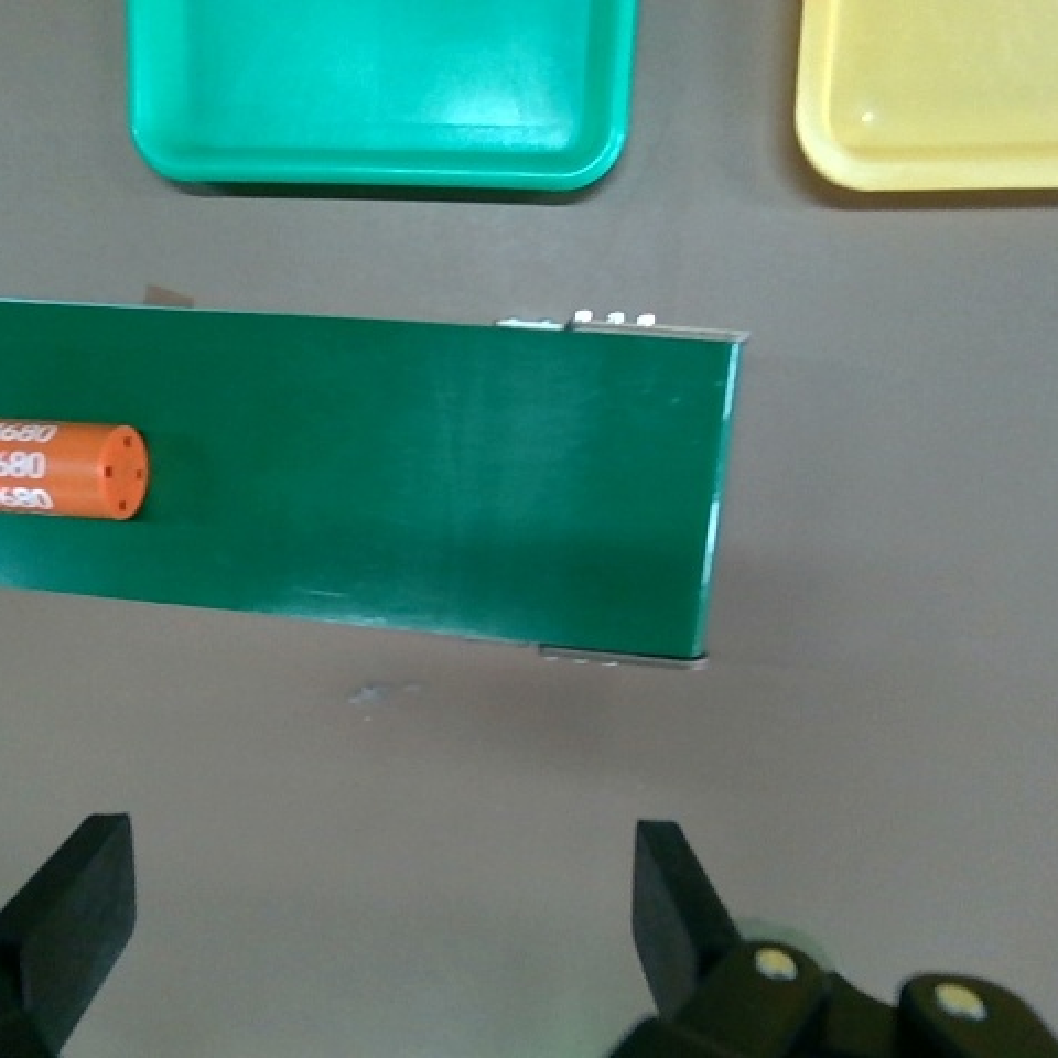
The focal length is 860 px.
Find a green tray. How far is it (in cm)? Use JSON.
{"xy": [430, 93], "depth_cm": 43.8}
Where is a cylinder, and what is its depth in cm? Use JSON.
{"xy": [5, 463], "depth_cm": 40.0}
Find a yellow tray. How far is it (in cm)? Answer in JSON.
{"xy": [920, 93], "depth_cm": 40.9}
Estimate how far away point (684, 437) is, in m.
0.39
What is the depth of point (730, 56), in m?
0.42
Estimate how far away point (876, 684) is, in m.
0.47
